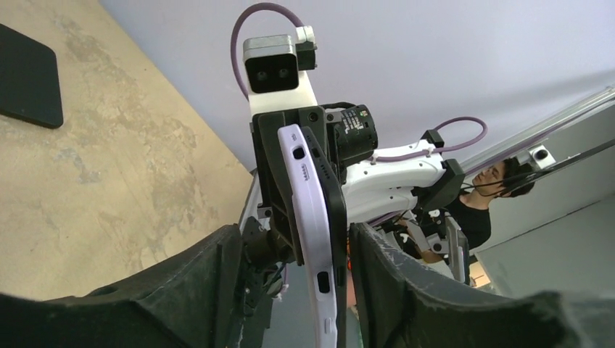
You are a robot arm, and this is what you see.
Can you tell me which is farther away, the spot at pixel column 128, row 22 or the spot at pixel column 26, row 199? the spot at pixel column 128, row 22
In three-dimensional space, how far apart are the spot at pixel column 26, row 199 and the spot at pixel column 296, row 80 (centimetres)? around 31.7 cm
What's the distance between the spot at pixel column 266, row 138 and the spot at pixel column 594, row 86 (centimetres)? around 85.1 cm
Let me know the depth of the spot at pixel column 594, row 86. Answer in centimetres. around 71.0 cm
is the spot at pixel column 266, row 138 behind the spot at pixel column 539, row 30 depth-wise nope
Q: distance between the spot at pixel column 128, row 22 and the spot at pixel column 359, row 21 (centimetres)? around 49.1 cm
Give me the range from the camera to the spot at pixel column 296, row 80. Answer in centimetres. around 26.4 cm
